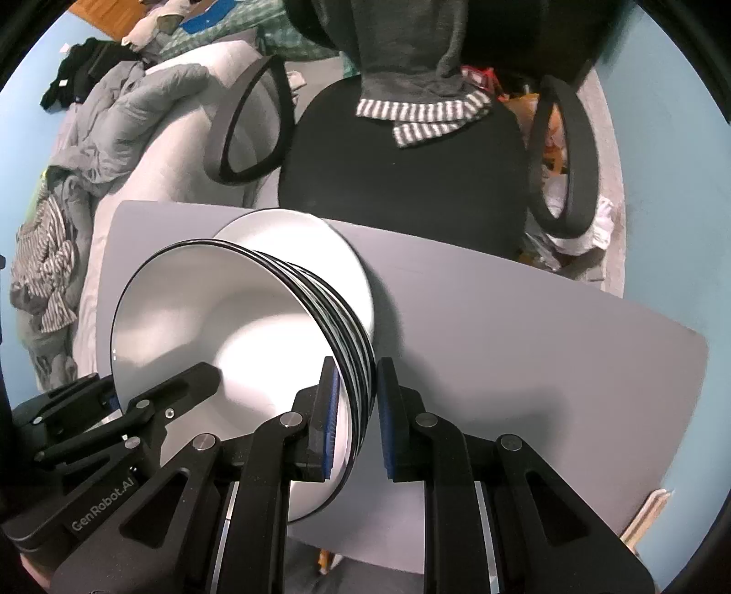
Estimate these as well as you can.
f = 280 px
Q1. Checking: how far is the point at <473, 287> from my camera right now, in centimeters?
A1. 22.6 cm.

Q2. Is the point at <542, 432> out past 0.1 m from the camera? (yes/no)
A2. Yes.

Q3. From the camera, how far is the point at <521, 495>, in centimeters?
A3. 4.5 cm.

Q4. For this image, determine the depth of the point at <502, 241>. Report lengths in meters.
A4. 0.425 m.

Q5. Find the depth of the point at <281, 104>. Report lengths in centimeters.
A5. 47.9 cm.

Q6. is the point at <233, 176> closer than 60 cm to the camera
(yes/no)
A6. Yes.

